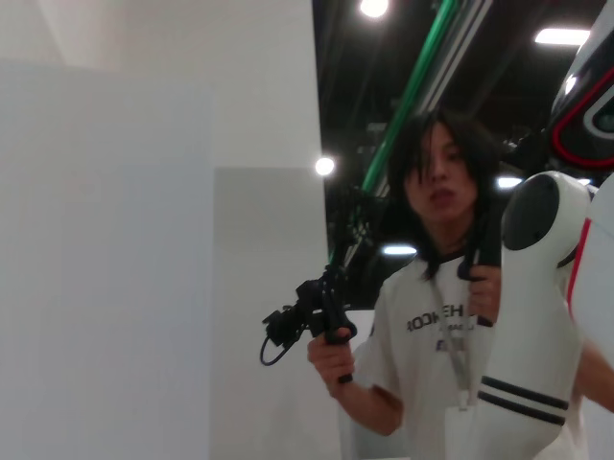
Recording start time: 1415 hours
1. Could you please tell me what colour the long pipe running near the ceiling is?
The long pipe near the ceiling is green.
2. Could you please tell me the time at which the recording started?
The recording started at 1415 hours.
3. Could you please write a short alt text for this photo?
A long-haired person holds a black device beside a white machine in an indoor space.
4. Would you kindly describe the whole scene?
A person with long dark hair stands indoors, holding a black handheld device with a cable. Plain pale panels fill the left side, while part of a white robot-like machine with black stripes is on the right. Bright lights shine from a dark ceiling above.
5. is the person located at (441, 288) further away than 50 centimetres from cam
yes
